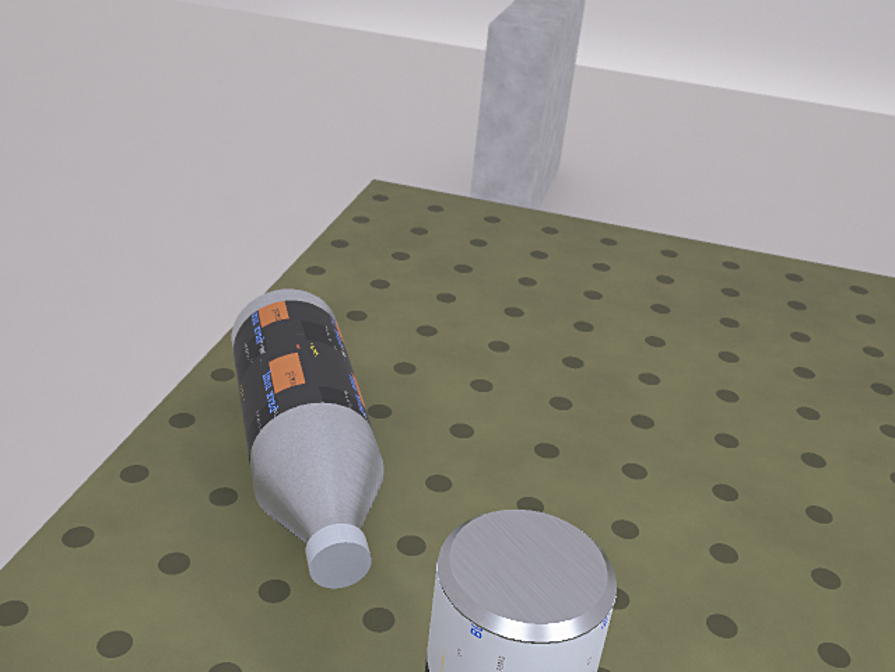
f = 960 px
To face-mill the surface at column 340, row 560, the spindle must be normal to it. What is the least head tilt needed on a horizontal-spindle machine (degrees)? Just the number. 0
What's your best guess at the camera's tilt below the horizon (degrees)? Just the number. 31
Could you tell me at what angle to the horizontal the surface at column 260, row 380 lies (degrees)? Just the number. 45
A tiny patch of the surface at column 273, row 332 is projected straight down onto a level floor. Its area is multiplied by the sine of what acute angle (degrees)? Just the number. 67
